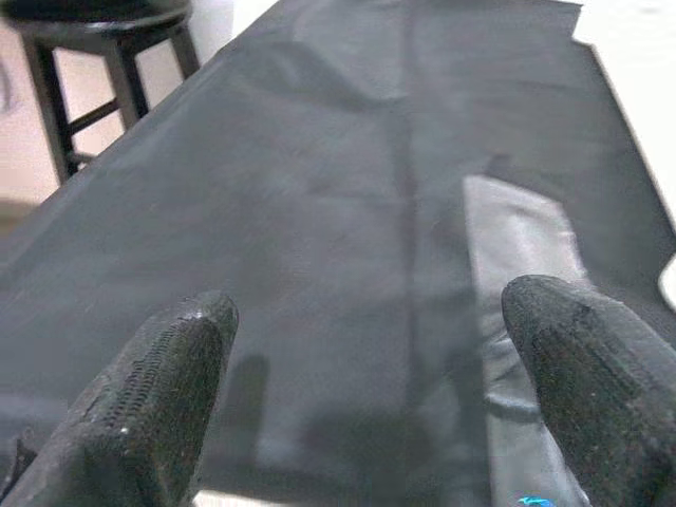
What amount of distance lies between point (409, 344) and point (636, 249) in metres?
0.15

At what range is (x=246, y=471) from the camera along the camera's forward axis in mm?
140

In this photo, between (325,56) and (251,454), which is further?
(325,56)

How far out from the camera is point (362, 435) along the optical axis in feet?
0.47

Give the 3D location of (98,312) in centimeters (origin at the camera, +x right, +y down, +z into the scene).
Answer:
(-10.2, 2.3, 18.1)

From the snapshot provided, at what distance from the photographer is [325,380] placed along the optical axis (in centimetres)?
15.7

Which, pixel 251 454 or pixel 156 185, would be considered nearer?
pixel 251 454

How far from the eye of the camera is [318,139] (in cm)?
28.6

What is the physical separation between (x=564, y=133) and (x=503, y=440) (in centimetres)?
26.8

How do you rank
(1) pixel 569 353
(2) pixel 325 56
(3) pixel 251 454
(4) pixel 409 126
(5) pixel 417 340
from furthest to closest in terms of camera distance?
(2) pixel 325 56 → (4) pixel 409 126 → (5) pixel 417 340 → (3) pixel 251 454 → (1) pixel 569 353

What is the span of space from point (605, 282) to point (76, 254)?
0.26 metres

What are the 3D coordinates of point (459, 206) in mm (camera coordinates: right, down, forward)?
(67, -28, 237)

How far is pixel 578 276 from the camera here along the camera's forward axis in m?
0.21

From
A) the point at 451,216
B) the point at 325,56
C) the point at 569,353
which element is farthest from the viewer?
the point at 325,56

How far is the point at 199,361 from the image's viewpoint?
0.08 m

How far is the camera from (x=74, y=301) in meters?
0.18

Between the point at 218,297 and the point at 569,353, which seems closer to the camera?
the point at 569,353

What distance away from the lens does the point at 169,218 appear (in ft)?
0.74

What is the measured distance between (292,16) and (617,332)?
53.4 cm

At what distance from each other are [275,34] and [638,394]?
0.47 meters

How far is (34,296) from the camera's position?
0.19 metres

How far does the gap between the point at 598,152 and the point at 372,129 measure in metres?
0.17

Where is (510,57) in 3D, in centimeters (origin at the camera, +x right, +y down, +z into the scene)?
(18.3, -21.3, 45.2)
